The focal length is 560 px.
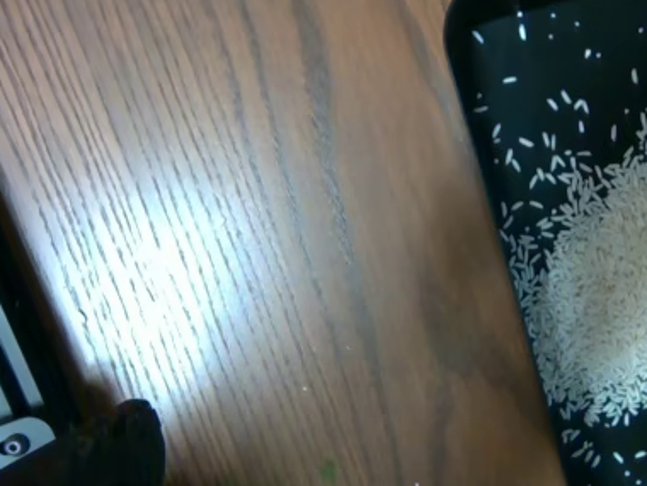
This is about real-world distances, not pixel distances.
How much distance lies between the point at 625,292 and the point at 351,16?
0.18 metres

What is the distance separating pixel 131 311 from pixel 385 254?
11.5 centimetres

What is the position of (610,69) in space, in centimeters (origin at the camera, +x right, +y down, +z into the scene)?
(12.9, -7.8, 23.0)

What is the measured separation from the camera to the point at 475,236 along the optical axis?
0.24 metres

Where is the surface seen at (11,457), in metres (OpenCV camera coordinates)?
(-0.123, 0.086, 0.245)

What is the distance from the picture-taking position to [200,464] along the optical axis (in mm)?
268

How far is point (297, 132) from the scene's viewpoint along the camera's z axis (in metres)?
0.25

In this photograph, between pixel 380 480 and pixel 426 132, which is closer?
pixel 426 132

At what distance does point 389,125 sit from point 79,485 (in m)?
0.19

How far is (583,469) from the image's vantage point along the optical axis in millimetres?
252

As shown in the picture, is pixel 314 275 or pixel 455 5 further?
pixel 314 275

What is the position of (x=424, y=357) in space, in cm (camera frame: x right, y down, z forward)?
(4.7, 5.3, 25.4)

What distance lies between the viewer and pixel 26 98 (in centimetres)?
25.4

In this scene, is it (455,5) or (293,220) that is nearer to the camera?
(455,5)

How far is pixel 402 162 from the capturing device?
244 mm

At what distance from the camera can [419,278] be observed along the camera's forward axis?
0.819ft

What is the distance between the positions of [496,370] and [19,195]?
0.23 metres

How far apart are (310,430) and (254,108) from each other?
14.8 centimetres

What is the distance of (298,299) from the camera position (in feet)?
0.84

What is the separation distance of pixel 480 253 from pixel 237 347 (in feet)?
0.39

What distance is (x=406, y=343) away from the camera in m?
0.25
